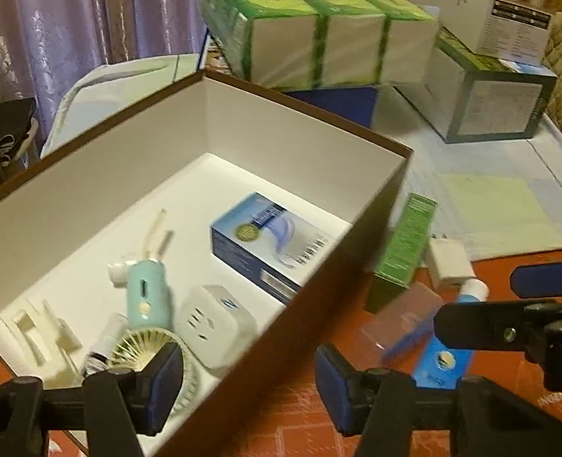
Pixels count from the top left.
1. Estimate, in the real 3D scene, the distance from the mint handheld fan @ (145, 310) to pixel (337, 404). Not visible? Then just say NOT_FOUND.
0.244 metres.
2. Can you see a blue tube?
Yep.
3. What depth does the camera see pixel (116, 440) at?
0.067 metres.
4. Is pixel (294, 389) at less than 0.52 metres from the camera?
Yep.
